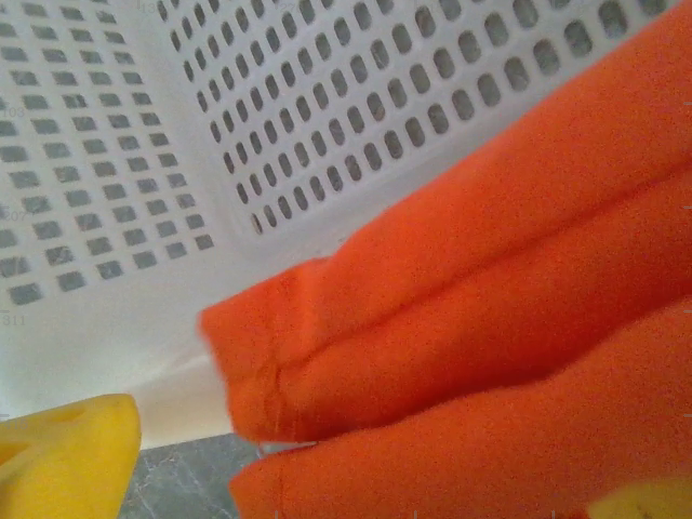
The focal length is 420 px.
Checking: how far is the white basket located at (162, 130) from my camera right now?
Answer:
19.7 centimeters
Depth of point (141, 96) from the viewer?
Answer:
19.5 centimeters
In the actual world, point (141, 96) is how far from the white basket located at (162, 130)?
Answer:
1.8 centimeters
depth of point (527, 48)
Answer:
13.5 centimeters
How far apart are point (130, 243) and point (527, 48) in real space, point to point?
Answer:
16.5 centimeters
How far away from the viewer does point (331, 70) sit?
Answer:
16.7 centimeters
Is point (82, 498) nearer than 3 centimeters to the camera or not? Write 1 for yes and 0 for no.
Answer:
0
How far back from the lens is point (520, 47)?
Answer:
13.6 centimeters
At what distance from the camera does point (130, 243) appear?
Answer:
17.3 centimeters
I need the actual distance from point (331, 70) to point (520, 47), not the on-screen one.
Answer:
7.0 centimeters
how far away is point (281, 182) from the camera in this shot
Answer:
19.0 centimeters
